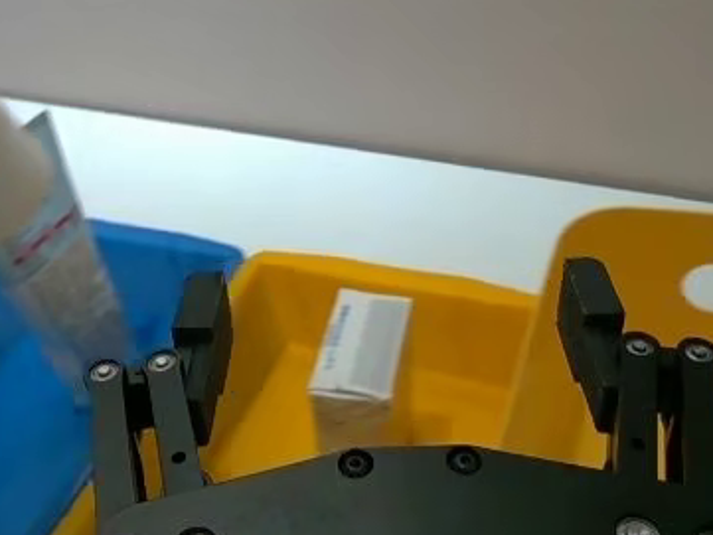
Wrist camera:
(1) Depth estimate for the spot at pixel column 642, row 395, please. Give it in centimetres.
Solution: about 14.7 centimetres
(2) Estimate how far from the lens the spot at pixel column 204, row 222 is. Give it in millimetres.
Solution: about 614 millimetres
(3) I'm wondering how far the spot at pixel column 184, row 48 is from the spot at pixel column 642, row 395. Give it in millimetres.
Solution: about 598 millimetres
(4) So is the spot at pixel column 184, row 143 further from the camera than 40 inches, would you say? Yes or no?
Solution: no
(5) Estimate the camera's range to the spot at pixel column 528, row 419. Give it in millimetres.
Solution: about 332 millimetres
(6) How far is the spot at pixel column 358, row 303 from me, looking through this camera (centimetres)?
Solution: about 36.7 centimetres
